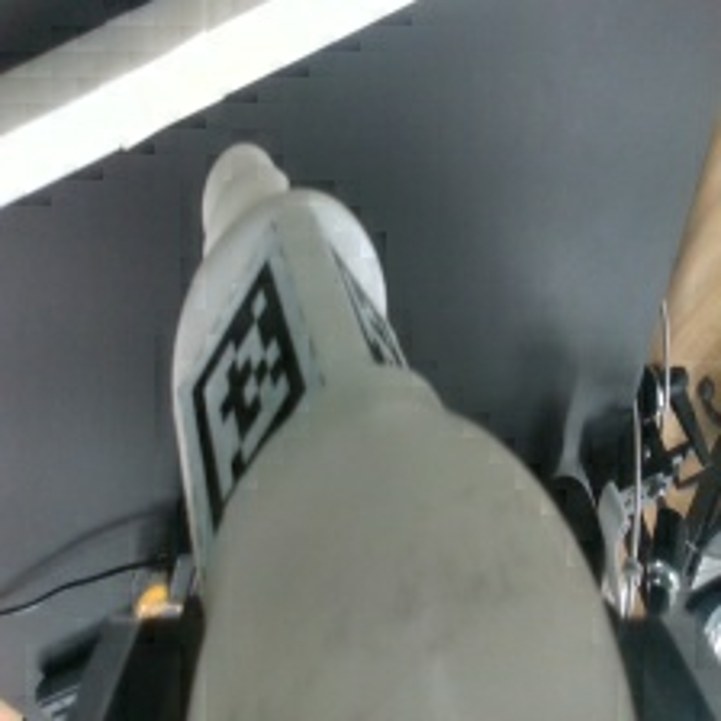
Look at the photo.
Find how much deeper point 410,78 is than point 197,46 in this image. Give it in inches. A rough figure will do. Don't use digits.
Three inches.
Find how much deeper point 590,403 is than point 494,56 in this image. Give it in inches. A rough figure will do. Don't use digits.
Nine inches.
Find how much deeper point 651,471 is than point 403,107 in this image. Give it in inches. A rough figure will do. Don't use digits.
Ten inches.
Where along the depth axis is point 188,117, counting from the camera (inches)? A rough figure will do. Don't use digits.
Eleven inches.
For the log: distance between point 197,46 and point 494,56 (inches)? A rough figure will do. Don't use digits.
Seven inches.
How far apart, point to point, are point 651,471 and point 410,78 (inches)? A rough figure will do. Don't use digits.
Seventeen inches.
